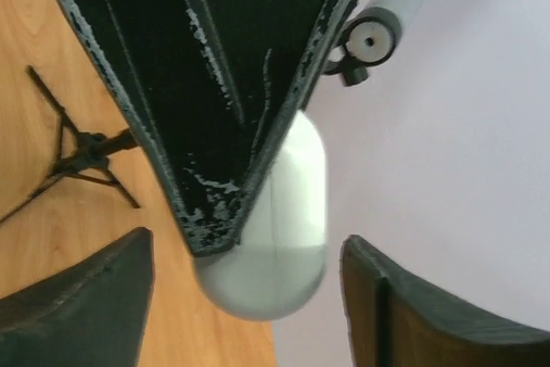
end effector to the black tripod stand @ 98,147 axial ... 21.5 centimetres
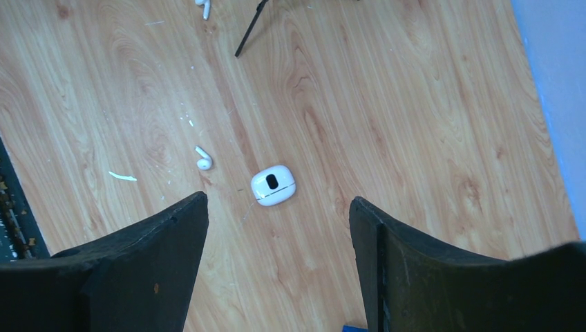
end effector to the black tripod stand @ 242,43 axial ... 27.1 centimetres
